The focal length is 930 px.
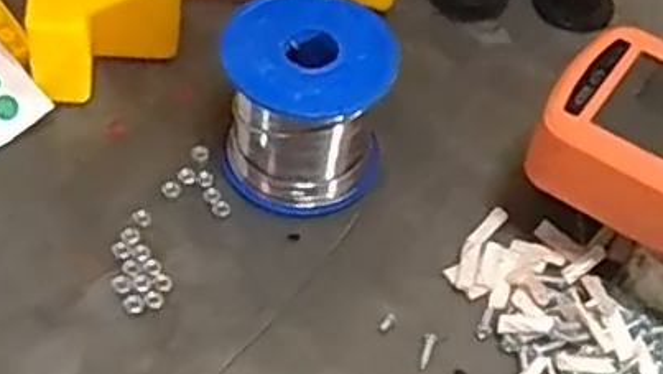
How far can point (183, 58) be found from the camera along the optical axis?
40.8 centimetres

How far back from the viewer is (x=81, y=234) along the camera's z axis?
0.347 meters

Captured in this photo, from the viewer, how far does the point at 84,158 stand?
1.205 ft

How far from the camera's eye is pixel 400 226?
0.367 m

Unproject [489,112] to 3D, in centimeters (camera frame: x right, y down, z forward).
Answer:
(6.8, -3.2, 40.6)

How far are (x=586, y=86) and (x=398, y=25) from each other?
0.131m

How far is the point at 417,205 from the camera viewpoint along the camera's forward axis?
0.374m

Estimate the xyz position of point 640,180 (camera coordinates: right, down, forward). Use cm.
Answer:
(10.2, -0.2, 31.0)

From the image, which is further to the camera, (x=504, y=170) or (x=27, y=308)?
(x=504, y=170)

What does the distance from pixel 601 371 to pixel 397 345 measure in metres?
0.073

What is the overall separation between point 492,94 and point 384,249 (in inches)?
3.87

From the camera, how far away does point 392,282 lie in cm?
35.2

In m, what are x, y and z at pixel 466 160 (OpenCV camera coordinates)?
(0.056, -0.011, 0.388)

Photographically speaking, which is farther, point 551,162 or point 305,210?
point 305,210

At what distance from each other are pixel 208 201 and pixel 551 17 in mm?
193

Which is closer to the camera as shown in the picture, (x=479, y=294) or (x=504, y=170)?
(x=479, y=294)

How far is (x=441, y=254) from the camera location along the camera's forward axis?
0.361 m

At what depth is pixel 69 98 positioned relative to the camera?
1.244 ft

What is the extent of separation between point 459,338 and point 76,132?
0.173m

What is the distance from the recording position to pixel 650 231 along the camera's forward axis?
321 millimetres
